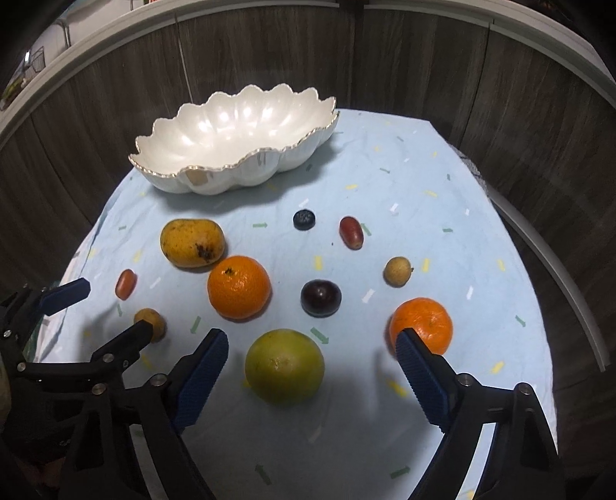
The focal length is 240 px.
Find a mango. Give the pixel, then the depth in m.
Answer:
(191, 241), 0.175 m

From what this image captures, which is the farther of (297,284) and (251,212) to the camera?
(251,212)

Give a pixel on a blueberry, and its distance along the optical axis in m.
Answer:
(303, 219), 0.216 m

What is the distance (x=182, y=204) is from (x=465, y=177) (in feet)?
1.235

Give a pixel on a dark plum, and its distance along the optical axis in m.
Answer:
(320, 297), 0.160 m

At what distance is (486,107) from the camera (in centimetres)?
26.6

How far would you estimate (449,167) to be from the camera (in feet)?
0.931

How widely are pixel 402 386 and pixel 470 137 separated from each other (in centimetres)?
45.7

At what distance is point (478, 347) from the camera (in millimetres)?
148

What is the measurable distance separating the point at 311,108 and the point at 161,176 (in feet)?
0.787

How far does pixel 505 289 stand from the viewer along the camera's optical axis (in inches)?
6.84

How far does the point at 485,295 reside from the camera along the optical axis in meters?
0.173

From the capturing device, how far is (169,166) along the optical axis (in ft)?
0.891

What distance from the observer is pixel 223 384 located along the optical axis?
0.142 m

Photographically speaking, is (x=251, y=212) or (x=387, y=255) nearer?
(x=387, y=255)

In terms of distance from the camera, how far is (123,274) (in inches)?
7.00

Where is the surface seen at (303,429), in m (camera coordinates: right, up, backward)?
(-0.005, -0.105, -0.125)

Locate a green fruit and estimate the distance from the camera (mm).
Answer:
[284, 366], 115 mm

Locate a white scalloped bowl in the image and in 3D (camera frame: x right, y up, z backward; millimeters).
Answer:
[231,127], at (-137, 235, -338)

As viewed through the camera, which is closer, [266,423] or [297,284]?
[266,423]

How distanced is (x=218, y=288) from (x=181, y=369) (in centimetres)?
8.4

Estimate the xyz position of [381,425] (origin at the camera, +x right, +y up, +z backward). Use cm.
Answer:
(4.6, -10.5, -12.4)
